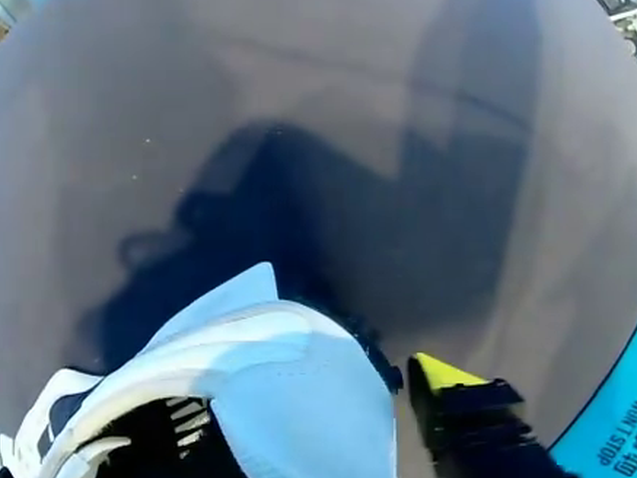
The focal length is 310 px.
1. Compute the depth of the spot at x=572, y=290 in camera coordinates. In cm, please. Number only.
17.3
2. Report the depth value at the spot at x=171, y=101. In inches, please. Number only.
6.0
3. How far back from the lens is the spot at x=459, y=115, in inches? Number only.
6.7
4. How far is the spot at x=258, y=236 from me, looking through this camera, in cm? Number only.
15.3
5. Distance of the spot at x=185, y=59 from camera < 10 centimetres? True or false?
False.
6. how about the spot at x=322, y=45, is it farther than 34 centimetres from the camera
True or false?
False.
